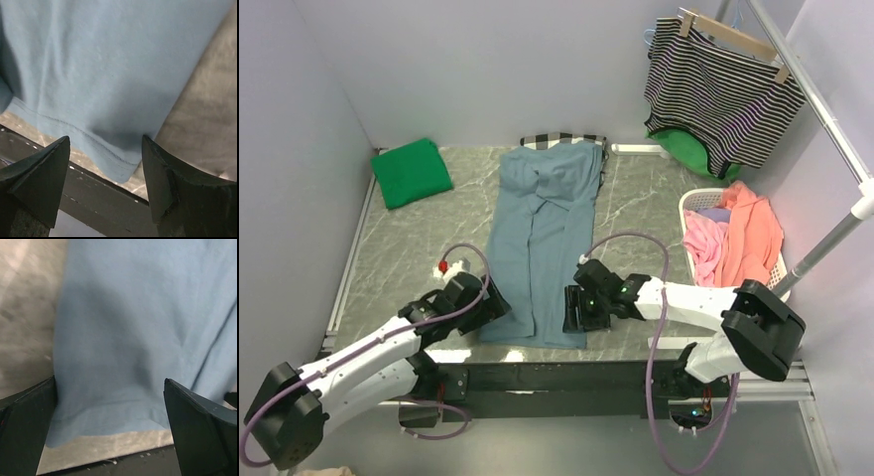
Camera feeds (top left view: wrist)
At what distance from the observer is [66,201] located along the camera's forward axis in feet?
0.883

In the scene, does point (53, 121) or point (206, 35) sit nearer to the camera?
point (206, 35)

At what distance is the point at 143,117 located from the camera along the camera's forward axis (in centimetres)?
13.6

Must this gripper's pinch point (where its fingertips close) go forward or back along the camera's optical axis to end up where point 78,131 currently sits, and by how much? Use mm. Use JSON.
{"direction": "forward", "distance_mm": 25}

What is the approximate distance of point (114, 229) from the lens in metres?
0.257

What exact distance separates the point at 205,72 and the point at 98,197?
18.4 centimetres

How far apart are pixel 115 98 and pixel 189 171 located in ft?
0.236

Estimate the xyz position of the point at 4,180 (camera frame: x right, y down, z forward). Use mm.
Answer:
(-39, 21, 65)

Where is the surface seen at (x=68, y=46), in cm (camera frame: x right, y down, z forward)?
(-3.4, -4.9, 13.0)

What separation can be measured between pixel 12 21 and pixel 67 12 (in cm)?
5.2

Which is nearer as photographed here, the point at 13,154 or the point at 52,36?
the point at 52,36

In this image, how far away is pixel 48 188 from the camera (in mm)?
100

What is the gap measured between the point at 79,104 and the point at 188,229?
11.7 centimetres

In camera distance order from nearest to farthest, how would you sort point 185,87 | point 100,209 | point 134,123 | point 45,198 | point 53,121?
point 45,198
point 185,87
point 134,123
point 53,121
point 100,209

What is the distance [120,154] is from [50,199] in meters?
0.074

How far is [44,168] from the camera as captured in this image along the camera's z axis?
0.094 metres

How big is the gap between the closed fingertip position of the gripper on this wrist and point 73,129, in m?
0.041

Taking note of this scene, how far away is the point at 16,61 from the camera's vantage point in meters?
0.158

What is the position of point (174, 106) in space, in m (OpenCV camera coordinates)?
(0.036, -0.008, 0.127)

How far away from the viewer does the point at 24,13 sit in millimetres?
131

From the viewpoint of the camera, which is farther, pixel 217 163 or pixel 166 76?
pixel 217 163

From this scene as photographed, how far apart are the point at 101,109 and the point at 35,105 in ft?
0.237

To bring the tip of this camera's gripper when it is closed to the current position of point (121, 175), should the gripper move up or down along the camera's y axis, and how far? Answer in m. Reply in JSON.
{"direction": "down", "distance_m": 0.035}

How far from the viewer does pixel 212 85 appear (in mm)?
110

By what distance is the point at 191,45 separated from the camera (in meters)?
0.100

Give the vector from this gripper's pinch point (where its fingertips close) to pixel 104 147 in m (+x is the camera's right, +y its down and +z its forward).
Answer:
(-0.002, 0.007, 0.018)

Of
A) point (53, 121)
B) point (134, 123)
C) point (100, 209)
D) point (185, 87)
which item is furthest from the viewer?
point (100, 209)
